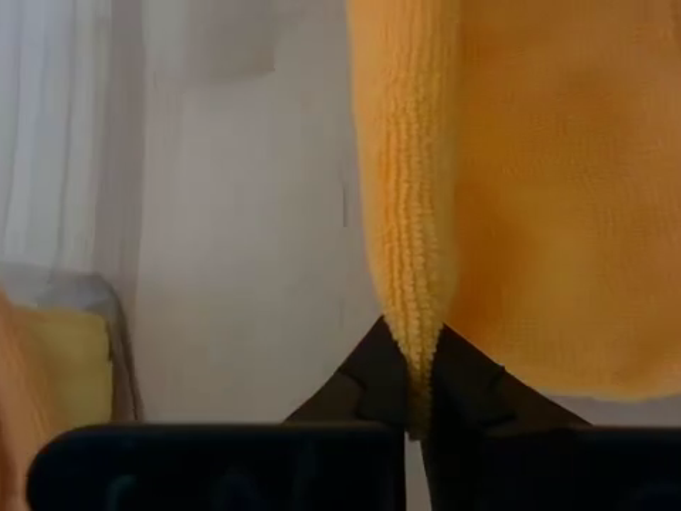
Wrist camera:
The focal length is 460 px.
Depth reading at the spot at <368, 416>? Report lengths in mm. Number only.

60

Compute the norm of the vector from the spot at <12, 210> to the spot at <19, 389>. Report lengths in mm. Number only.

107

the spot at <112, 298> further from lens than the spot at <575, 328>
(yes/no)

yes

If you stretched a string from the spot at <335, 223> straight to the spot at <680, 374>, how long would it be? Report lengths in mm. Number only.

111

From the camera's point of view, which is nearer: the spot at <335, 223> or the spot at <680, 374>?

spot at <680, 374>

What depth would a depth sensor at the camera report for the spot at <12, 210>? Report lengths in mm. Number only.

224

